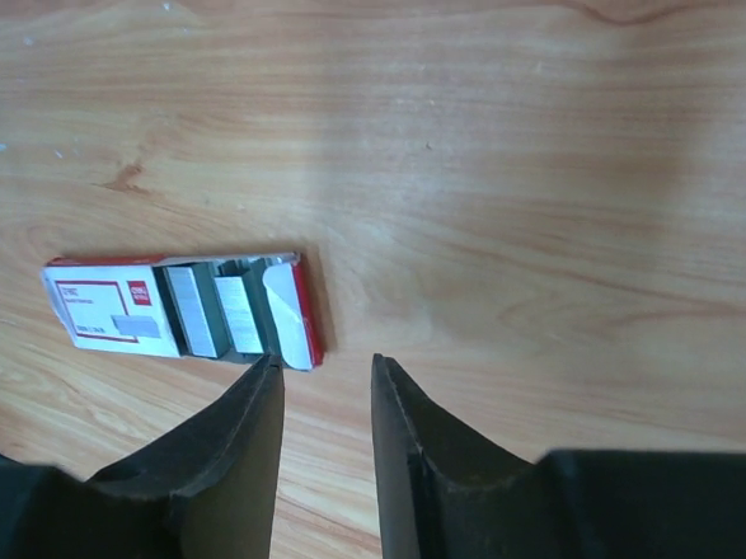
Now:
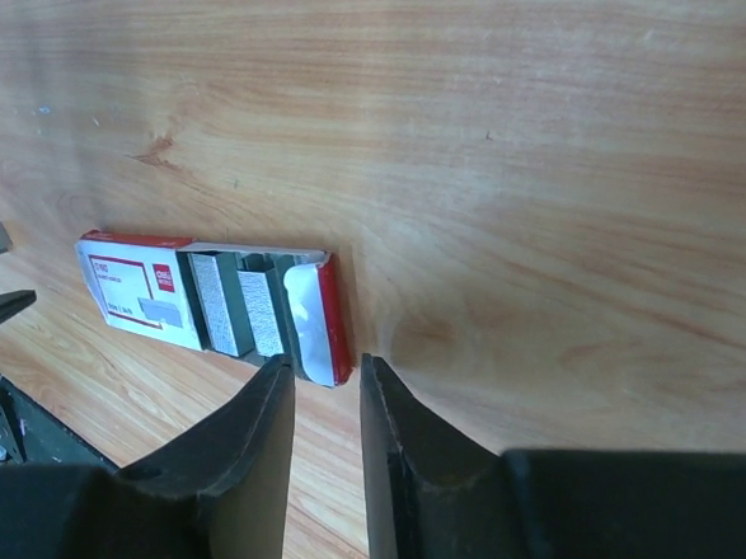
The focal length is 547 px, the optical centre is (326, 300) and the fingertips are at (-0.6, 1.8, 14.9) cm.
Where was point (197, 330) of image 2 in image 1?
[175, 338]
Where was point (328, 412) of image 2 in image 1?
[303, 397]
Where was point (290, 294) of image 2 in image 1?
[268, 291]
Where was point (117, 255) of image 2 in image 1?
[88, 278]
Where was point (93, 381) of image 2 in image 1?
[53, 410]
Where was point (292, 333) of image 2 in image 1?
[270, 327]
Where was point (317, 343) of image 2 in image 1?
[294, 334]
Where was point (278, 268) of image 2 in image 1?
[254, 271]
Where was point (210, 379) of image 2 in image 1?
[185, 386]
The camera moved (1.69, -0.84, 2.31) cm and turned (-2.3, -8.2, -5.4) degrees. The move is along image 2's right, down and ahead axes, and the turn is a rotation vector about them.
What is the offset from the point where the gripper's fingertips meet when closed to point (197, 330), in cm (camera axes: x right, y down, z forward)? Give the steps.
In image 1: (175, 338)
Lens distortion: small
Corrected for the turn = (175, 338) rotated by (2.3, 8.2, 5.4) degrees = (255, 305)
Parallax in x = 255 - 197 = 58 px
Pixels from centre = 255 - 326 = -71 px
Depth = (focal length × move right - pixels from centre × move ahead) / parallax = (547 × 1.69 - (-71) × 2.31) / 58 = (924.43 - (-164.01)) / 58 = 1088.44 / 58 = 18.8 cm
Right of the camera = (x - centre x) × depth / focal length = (197 - 326) × 18.8 / 547 = -4.4 cm
Down from the camera = (y - centre y) × depth / focal length = (330 - 300) × 18.8 / 547 = 1.0 cm
From the fingertips = (right, down, depth) - fingertips = (-4.4, 1.0, 18.8) - (-0.6, 1.8, 14.9) = (-3.8, -0.8, 3.9) cm
Between the fingers? no
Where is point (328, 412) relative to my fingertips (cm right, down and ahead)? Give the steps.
In image 1: (303, 397)
Lens distortion: small
Corrected for the turn = (303, 397) rotated by (2.3, 8.2, 5.4) degrees = (373, 376)
Parallax in x = 373 - 328 = 45 px
Pixels from centre = 373 - 326 = 47 px
Depth = (focal length × move right - pixels from centre × move ahead) / parallax = (547 × 1.69 - 47 × 2.31) / 45 = (924.43 - 108.57) / 45 = 815.86 / 45 = 18.1 cm
Right of the camera = (x - centre x) × depth / focal length = (328 - 326) × 18.1 / 547 = 0.1 cm
Down from the camera = (y - centre y) × depth / focal length = (412 - 300) × 18.1 / 547 = 3.7 cm
From the fingertips = (right, down, depth) - fingertips = (0.1, 3.7, 18.1) - (-0.6, 1.8, 14.9) = (0.7, 1.9, 3.2) cm
Between the fingers? no
